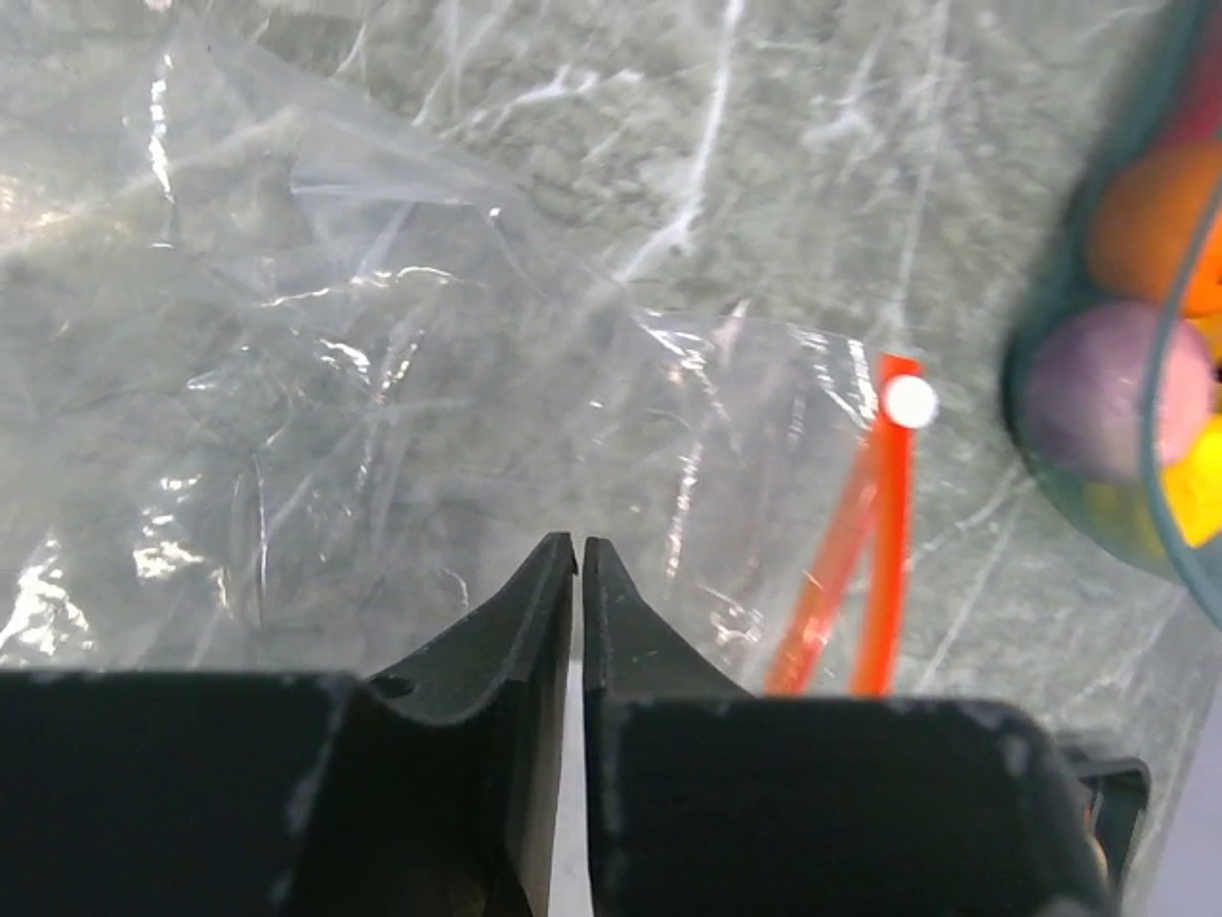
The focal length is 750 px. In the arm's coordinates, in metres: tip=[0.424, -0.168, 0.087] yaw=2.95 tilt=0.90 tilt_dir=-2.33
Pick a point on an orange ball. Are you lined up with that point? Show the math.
Orange ball: at (1148, 214)
Going straight down, the gripper lands at: (441, 490)
Gap right in the image ≈ 0.303 m
Gap up in the image ≈ 0.098 m
Image right, in the arm's axes = (cos(yaw), sin(yaw)) = (cos(2.95), sin(2.95)) = (-0.982, 0.190)
Image up, in the arm's axes = (-sin(yaw), cos(yaw)) = (-0.190, -0.982)
Move = gap right × image right + gap up × image up = 0.303 × (-0.982, 0.190) + 0.098 × (-0.190, -0.982) = (-0.316, -0.039) m
Target = tip + move = (0.424, -0.168) + (-0.316, -0.039) = (0.108, -0.207) m
Length of the move = √((-0.316)² + (-0.039)²) = 0.318 m
Lined up (within 0.02 m)? 0.318 ≥ 0.02, so no
